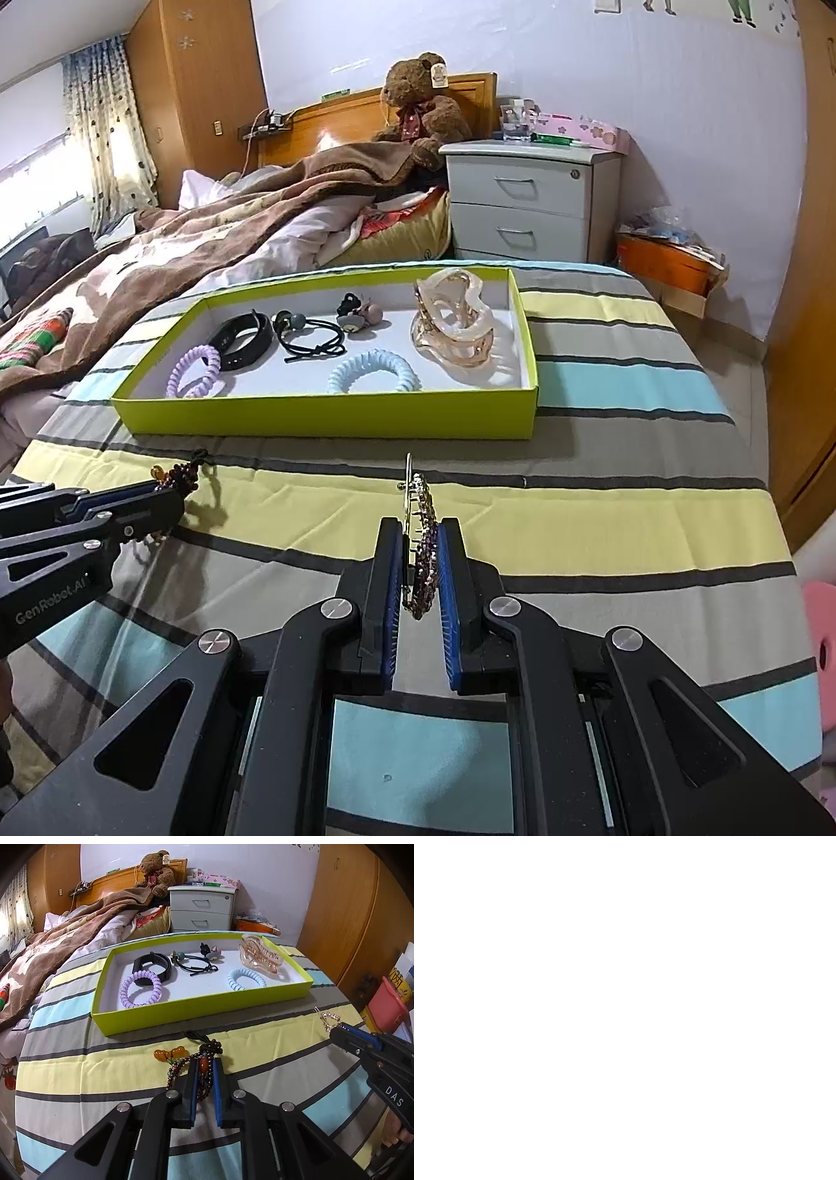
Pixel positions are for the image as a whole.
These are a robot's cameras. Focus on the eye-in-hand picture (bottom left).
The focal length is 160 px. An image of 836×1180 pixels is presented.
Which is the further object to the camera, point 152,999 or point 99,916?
point 99,916

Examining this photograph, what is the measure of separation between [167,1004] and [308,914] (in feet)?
4.719

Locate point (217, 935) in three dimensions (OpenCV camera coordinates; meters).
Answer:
(0.023, -0.152, 0.251)

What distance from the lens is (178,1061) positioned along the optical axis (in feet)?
0.440

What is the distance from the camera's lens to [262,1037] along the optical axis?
16.1cm

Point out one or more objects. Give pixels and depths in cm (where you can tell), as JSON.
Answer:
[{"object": "striped bed", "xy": [77, 1076], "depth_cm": 11.5}, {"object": "dark bead necklace", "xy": [206, 1050]}, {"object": "amber pendant", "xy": [170, 1054], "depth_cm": 13.8}]

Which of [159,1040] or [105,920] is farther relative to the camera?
[105,920]

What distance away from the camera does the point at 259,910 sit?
3.446ft

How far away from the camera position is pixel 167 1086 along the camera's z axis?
0.401 ft

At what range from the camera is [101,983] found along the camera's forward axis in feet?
0.522

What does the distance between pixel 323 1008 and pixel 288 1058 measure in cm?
12.6

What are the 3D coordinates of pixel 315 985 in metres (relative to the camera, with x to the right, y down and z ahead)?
(0.201, -0.065, 0.234)

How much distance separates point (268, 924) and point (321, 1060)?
1278 millimetres

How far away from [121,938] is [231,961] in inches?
24.29

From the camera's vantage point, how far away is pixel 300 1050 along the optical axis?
0.499 ft

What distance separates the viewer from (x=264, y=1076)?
13.4cm

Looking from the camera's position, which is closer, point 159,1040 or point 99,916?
point 159,1040

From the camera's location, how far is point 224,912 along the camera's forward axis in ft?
2.555
